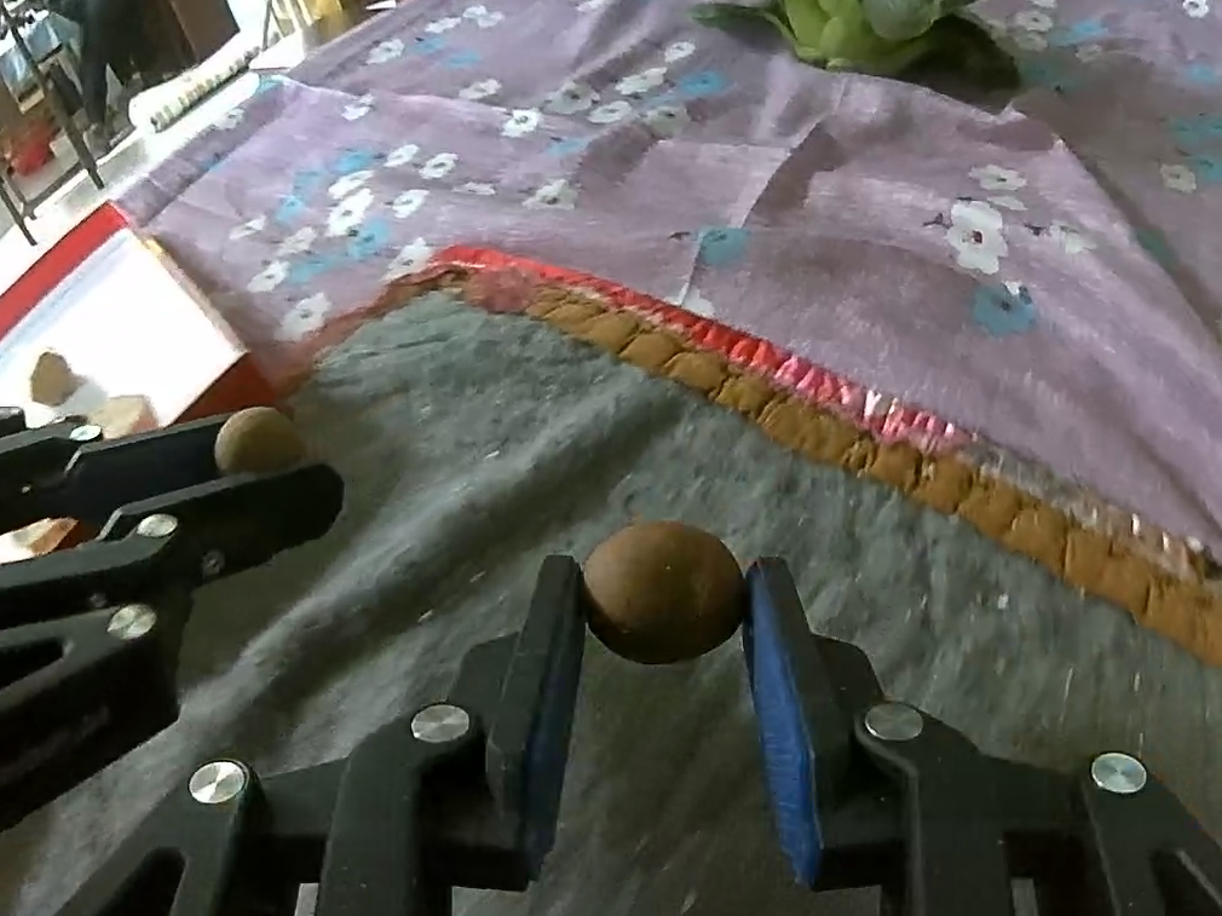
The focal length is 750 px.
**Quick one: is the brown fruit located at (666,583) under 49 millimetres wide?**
Yep

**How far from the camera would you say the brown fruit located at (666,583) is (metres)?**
Around 0.110 metres

